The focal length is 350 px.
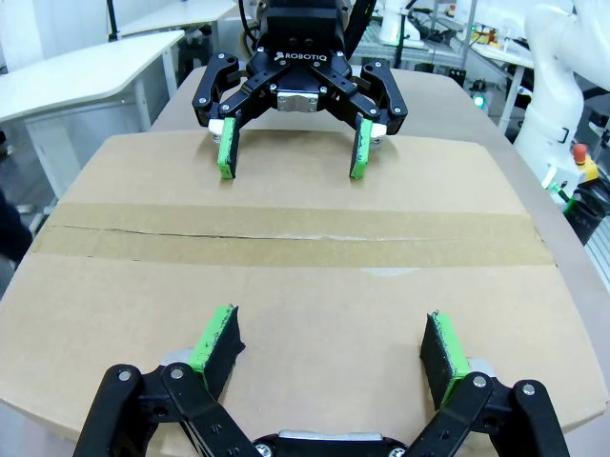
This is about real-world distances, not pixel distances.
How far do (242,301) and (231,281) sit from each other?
1.4 centimetres

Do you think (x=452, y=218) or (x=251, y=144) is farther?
(x=251, y=144)

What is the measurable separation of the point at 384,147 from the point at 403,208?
74mm

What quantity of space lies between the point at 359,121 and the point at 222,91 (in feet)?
0.379

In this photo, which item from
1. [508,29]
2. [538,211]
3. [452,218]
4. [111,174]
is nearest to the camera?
[452,218]

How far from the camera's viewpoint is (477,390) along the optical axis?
0.083m

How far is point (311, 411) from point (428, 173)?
0.184 m

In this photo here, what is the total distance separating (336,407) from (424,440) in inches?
2.55

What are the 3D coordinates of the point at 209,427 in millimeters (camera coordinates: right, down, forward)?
(-23, 46, 72)

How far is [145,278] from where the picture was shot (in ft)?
0.558

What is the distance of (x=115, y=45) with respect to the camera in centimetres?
101.0

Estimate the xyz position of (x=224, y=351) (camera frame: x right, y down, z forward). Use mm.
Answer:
(-29, 43, 120)

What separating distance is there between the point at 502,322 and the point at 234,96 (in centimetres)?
22.1

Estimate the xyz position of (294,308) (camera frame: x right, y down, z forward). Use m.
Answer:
(-0.005, 0.036, 0.161)

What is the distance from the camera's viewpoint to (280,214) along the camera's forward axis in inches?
8.14

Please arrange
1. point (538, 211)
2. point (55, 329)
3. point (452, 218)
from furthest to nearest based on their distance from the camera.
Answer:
1. point (538, 211)
2. point (452, 218)
3. point (55, 329)

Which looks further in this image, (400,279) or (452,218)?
(452,218)

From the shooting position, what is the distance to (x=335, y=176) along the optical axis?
234 mm

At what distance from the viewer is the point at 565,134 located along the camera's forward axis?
19.30 inches

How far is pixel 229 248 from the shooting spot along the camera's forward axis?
186 mm

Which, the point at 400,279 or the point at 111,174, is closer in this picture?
the point at 400,279

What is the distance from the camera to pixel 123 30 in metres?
1.291

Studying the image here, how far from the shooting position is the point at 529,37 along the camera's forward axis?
0.501 meters
